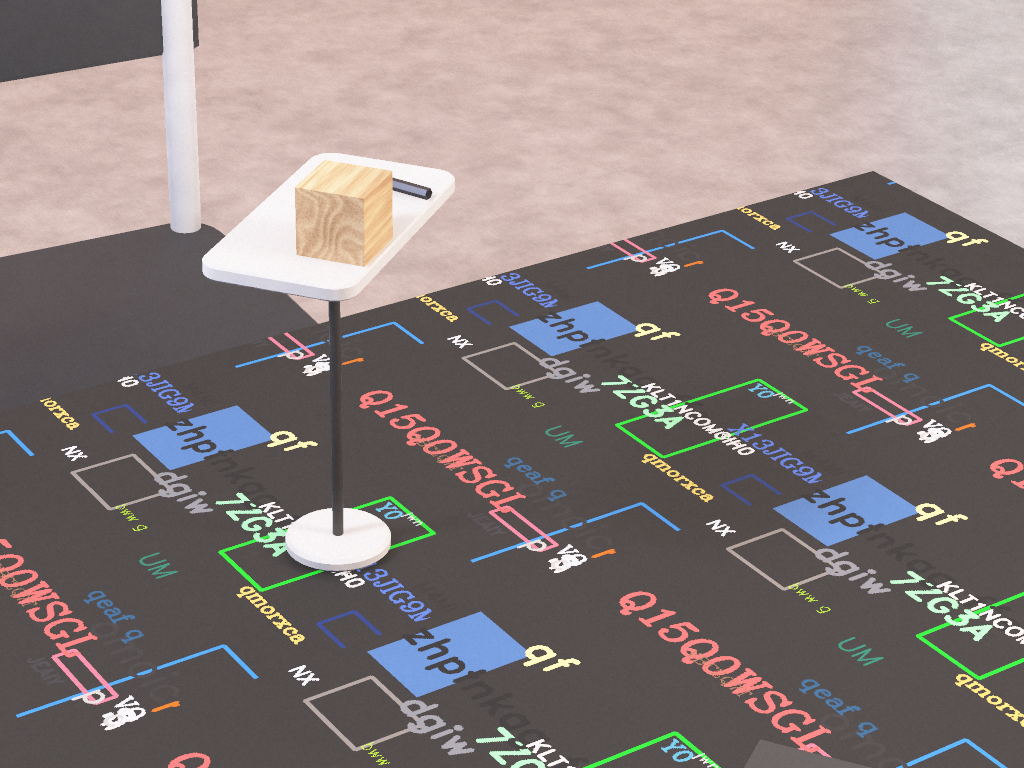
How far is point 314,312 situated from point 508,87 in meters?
0.815

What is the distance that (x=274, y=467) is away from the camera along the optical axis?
147.5cm

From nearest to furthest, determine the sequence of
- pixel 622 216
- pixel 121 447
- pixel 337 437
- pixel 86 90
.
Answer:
pixel 337 437, pixel 121 447, pixel 622 216, pixel 86 90

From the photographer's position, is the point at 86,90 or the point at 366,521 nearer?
the point at 366,521

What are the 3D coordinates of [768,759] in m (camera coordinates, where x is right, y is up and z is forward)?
(0.117, -0.172, 1.175)

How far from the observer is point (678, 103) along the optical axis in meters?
3.884

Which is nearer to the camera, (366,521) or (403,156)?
(366,521)

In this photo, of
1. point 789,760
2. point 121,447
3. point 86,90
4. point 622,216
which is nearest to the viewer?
point 789,760

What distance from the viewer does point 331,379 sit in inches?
53.18

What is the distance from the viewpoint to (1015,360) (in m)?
1.609

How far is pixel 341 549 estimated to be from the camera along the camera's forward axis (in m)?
1.383

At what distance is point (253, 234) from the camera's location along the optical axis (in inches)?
50.69

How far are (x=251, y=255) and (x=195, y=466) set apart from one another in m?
0.243

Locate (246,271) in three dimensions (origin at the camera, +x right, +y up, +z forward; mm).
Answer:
(-129, 55, 1250)

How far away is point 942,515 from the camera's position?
1.441m

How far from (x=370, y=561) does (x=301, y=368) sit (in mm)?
234

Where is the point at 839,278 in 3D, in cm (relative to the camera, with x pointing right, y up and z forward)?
(21.8, 7.0, 170.9)

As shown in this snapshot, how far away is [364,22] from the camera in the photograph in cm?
416.9

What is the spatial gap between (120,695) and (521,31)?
2.968m

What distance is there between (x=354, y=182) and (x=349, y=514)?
0.767ft

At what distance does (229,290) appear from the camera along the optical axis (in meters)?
2.252

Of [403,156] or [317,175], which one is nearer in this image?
[317,175]

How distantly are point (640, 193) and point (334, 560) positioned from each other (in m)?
2.257
